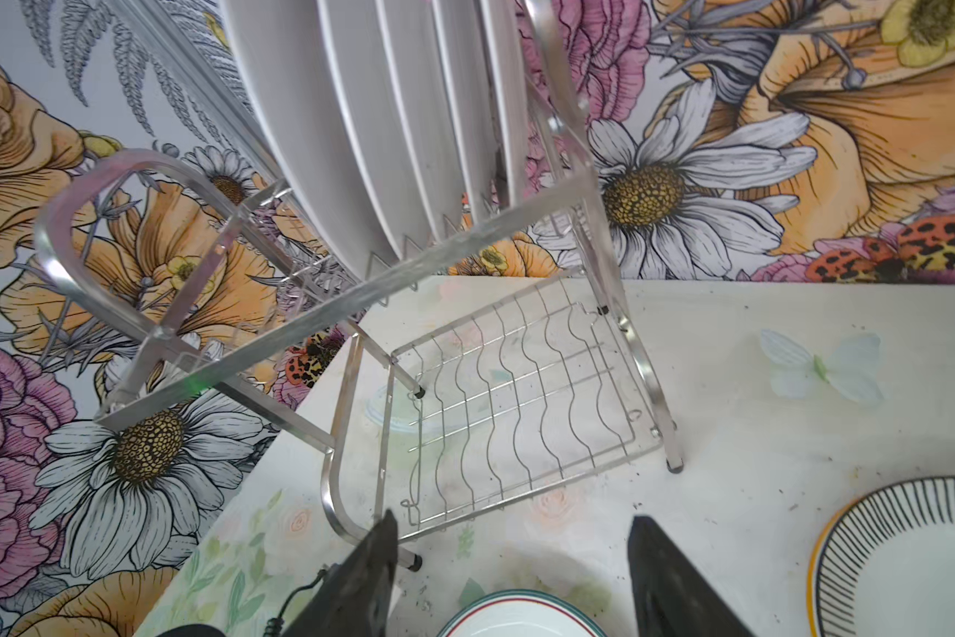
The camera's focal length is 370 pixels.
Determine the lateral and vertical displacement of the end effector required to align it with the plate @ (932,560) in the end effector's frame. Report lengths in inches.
right by 11.8 inches, then down by 6.6 inches
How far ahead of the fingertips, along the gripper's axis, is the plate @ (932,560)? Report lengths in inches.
around 3.9 inches
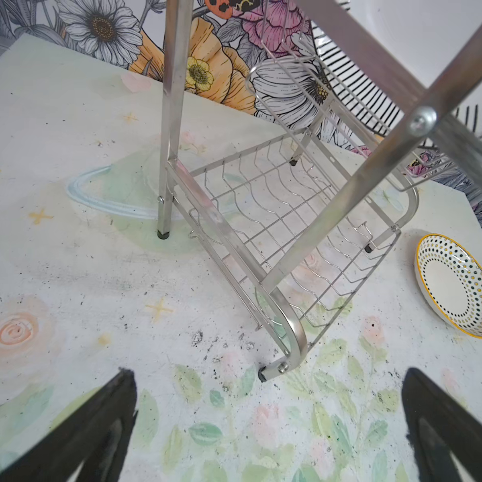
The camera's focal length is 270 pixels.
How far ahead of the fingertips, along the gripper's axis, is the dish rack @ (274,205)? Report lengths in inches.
around 16.1 inches
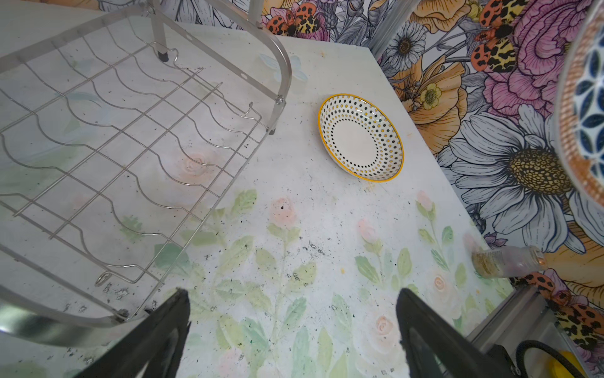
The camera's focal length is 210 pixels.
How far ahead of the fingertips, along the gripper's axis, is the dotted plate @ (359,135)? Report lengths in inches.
around 15.9 inches
